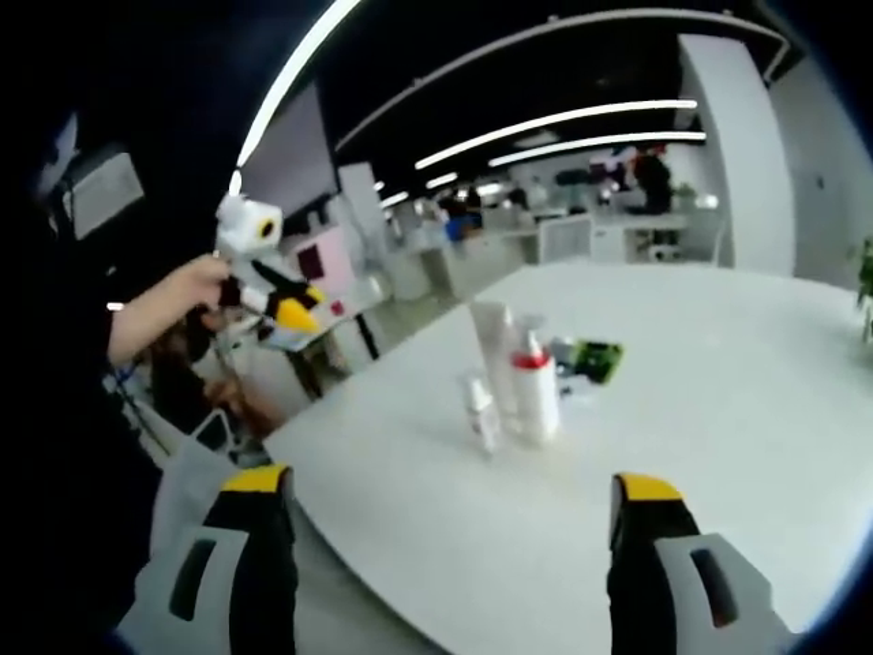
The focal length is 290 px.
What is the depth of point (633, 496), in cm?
7.2
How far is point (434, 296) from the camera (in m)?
4.02
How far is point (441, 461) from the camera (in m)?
0.37
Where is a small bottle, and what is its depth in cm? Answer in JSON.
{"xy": [535, 374], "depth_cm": 29.8}
